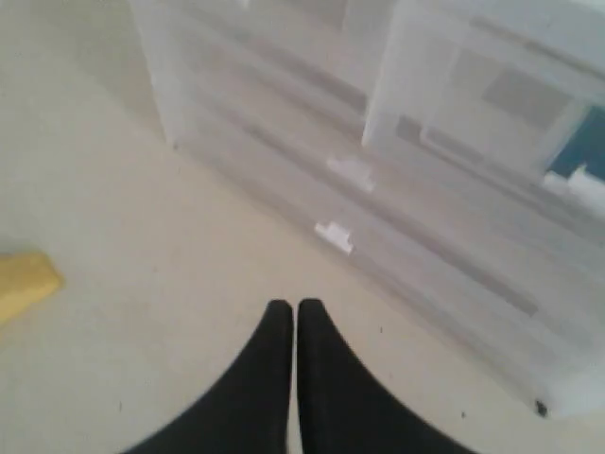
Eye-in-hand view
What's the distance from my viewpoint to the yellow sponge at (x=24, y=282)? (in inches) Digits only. 12.3
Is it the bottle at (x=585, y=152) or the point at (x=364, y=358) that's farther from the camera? point at (x=364, y=358)
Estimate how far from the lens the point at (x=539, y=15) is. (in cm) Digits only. 14.4
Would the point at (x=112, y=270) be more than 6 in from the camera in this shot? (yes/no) yes
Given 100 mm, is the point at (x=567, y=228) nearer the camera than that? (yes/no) no
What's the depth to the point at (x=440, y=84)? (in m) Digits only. 0.205
